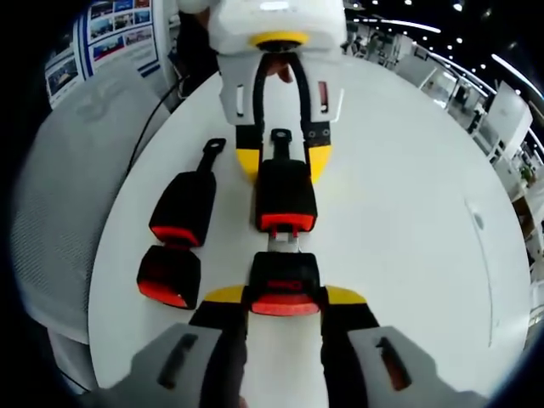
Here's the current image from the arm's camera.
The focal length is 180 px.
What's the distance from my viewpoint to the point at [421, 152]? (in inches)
Estimated at 9.9 in.

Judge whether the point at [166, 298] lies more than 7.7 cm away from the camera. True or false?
True

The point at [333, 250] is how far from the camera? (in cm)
15.4 cm or so.

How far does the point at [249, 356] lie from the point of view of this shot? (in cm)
Roughly 10.4 cm from the viewpoint.

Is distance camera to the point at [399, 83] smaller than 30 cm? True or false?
False

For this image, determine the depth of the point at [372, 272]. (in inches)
Maybe 5.6 in.

